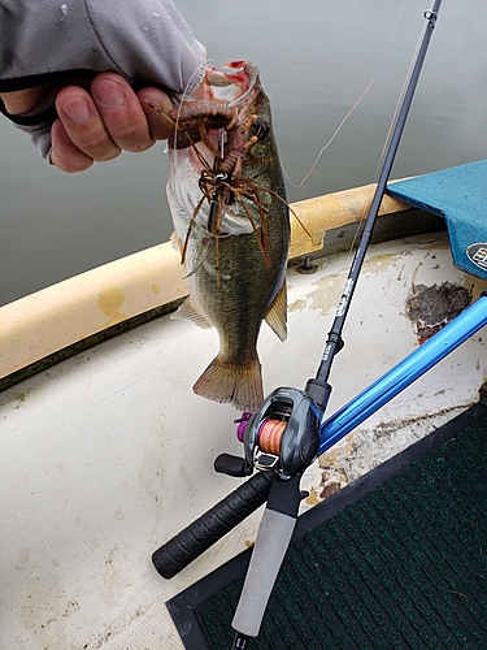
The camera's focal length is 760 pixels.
<question>distance from the baitcasting reel seen at (277, 436) to point (151, 502)?</question>
<answer>269 mm</answer>
<question>please estimate depth for the baitcasting reel</question>
<answer>626 mm</answer>
<question>Tell me the distance from the viewpoint to the fish.</question>
<answer>605 mm</answer>
<question>Straight-line distance, the fish seen at (231, 225) to point (42, 519)?</question>
<answer>381 mm</answer>
